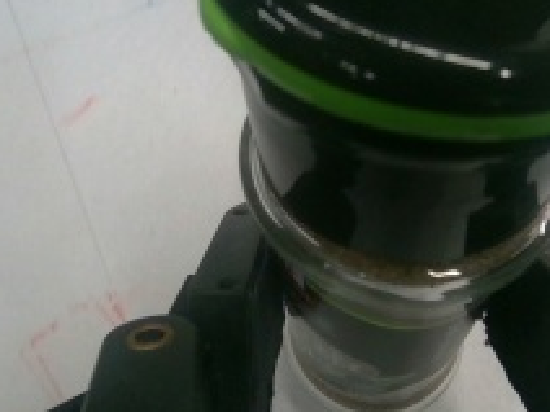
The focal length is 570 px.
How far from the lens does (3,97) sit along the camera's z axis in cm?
20.9

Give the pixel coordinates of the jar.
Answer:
(439, 55)

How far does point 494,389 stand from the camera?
13.4 centimetres

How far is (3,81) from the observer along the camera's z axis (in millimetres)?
213

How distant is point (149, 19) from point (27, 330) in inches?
4.88

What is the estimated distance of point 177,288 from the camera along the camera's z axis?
160 mm

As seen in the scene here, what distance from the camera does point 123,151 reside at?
189 millimetres

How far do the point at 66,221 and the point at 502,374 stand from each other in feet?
0.43

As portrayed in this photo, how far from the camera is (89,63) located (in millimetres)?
213

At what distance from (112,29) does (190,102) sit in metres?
0.05

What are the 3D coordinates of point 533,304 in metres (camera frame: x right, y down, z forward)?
(0.036, 0.014, 0.076)

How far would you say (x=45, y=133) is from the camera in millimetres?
197

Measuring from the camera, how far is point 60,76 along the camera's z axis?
211 mm

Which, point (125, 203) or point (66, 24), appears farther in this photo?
point (66, 24)

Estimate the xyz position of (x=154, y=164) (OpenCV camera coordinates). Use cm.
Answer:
(-3.8, -1.3, 18.5)

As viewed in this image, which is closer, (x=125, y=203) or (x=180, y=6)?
(x=125, y=203)
